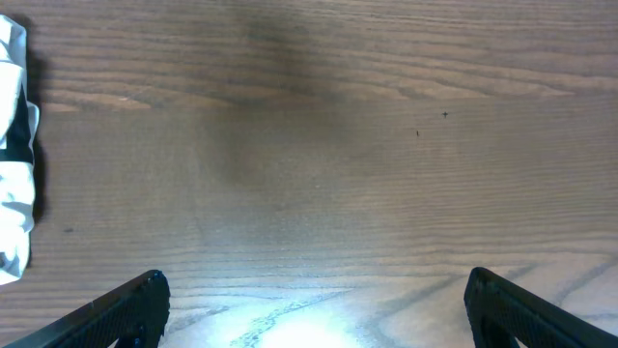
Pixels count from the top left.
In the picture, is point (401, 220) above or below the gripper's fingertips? above
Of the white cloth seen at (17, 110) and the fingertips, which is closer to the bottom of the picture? the fingertips
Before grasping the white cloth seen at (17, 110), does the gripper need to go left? yep
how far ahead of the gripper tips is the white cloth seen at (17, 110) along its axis 6.8 inches
